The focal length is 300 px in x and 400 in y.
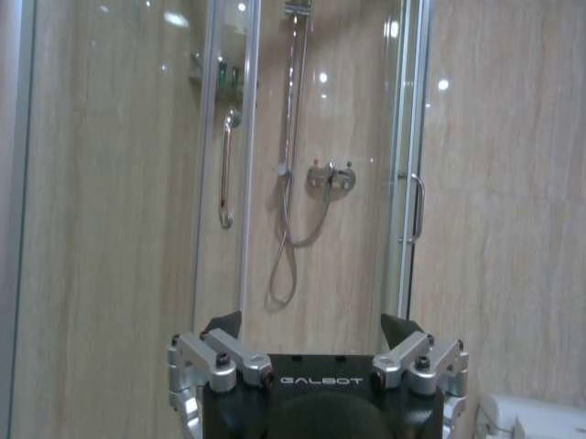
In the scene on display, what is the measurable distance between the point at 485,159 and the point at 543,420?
750 millimetres

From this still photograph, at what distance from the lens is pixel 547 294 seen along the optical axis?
122.2 centimetres

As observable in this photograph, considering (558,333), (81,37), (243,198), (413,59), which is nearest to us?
(243,198)

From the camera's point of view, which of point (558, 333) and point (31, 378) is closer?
point (31, 378)

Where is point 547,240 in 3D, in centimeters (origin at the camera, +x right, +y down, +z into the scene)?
(102.8, 7.5, 122.8)

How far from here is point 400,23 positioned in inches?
45.24

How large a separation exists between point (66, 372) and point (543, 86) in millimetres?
1745

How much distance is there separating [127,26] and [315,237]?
876mm

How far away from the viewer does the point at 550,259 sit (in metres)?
1.225

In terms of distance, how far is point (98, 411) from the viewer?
0.732 m

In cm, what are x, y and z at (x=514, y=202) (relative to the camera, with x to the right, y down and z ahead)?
(90.5, -4.5, 124.6)

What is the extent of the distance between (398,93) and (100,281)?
3.385 ft

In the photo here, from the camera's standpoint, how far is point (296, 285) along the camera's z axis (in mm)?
1326

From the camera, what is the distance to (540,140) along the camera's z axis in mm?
1235

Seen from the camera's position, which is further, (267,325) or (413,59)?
(267,325)

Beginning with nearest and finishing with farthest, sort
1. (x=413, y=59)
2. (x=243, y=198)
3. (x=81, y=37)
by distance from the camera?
1. (x=243, y=198)
2. (x=81, y=37)
3. (x=413, y=59)

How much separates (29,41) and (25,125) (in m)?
0.122

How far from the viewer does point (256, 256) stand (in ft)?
4.426

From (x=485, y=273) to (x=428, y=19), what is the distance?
2.668ft

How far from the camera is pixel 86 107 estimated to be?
0.663 m

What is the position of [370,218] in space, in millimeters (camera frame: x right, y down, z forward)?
(317, 1, 1300)

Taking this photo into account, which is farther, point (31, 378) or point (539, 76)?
point (539, 76)

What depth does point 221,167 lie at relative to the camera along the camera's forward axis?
55.5cm
